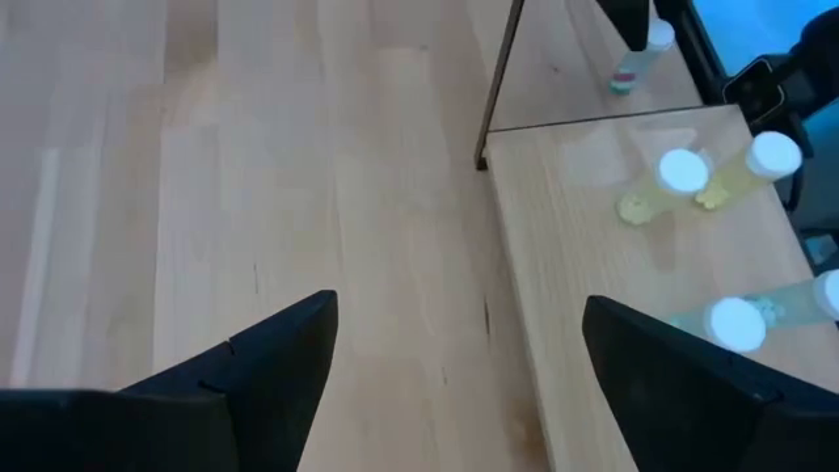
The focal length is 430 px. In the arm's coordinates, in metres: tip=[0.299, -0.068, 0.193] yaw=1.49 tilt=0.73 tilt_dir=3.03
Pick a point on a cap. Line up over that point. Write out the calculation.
Cap: at (736, 325)
Going straight down, the gripper lands at: (431, 374)
Gap right in the picture ≈ 0.145 m
Gap up in the picture ≈ 0.015 m
Picture right, in the arm's axes = (cos(yaw), sin(yaw)) = (cos(1.49), sin(1.49)) = (0.081, 0.997)
Picture up, in the arm's axes = (-sin(yaw), cos(yaw)) = (-0.997, 0.081)
Move = gap right × picture right + gap up × picture up = 0.145 × (0.081, 0.997) + 0.015 × (-0.997, 0.081) = (-0.003, 0.146) m
New position = tip + move = (0.299, -0.068) + (-0.003, 0.146) = (0.296, 0.078) m
Length of the move = √((-0.003)² + 0.146²) = 0.146 m
Lined up already (within 0.02 m)? 0.146 ≥ 0.02, so no
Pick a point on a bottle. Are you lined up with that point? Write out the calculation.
Bottle: at (665, 189)
Going straight down, the gripper lands at: (431, 374)
Gap right in the picture ≈ 0.126 m
Gap up in the picture ≈ 0.089 m
Picture right, in the arm's axes = (cos(yaw), sin(yaw)) = (cos(1.49), sin(1.49)) = (0.081, 0.997)
Picture up, in the arm's axes = (-sin(yaw), cos(yaw)) = (-0.997, 0.081)
Move = gap right × picture right + gap up × picture up = 0.126 × (0.081, 0.997) + 0.089 × (-0.997, 0.081) = (-0.079, 0.133) m
New position = tip + move = (0.299, -0.068) + (-0.079, 0.133) = (0.220, 0.065) m
Length of the move = √((-0.079)² + 0.133²) = 0.155 m
Lined up (within 0.02 m)? 0.155 ≥ 0.02, so no
